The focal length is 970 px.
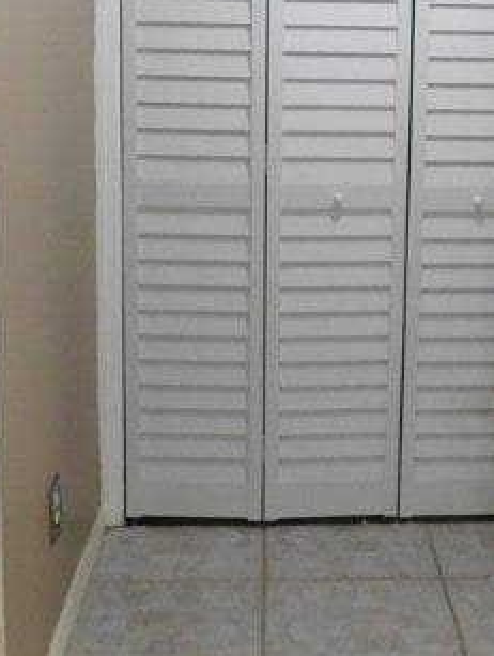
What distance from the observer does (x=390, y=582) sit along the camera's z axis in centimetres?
266

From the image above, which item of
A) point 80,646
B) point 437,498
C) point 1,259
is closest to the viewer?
point 1,259

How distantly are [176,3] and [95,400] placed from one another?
1.09 meters

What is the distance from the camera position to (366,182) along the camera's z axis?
103 inches

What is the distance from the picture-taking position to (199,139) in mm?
2582

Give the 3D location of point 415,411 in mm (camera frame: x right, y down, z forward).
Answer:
(489, 230, 2826)

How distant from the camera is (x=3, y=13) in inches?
65.8

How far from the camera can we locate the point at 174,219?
2.65 m

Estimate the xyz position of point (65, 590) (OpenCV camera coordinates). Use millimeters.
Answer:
(-410, 588, 2453)

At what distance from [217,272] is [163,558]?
775 mm

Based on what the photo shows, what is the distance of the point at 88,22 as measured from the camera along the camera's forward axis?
2.39 m

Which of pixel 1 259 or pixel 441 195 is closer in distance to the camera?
pixel 1 259

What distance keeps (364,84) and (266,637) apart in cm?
139

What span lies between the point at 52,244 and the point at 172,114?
62 centimetres

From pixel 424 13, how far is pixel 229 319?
99 centimetres

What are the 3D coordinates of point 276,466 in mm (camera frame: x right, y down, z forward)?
(93, 381, 2880)

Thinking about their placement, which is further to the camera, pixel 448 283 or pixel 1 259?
pixel 448 283

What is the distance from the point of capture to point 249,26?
2.47 m

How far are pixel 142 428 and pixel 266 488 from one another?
0.39m

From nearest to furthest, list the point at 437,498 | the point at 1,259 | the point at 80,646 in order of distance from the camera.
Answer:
the point at 1,259
the point at 80,646
the point at 437,498

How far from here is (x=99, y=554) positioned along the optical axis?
2.81 metres

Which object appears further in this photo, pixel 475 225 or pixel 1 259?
pixel 475 225

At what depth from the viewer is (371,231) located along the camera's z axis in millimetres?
2653
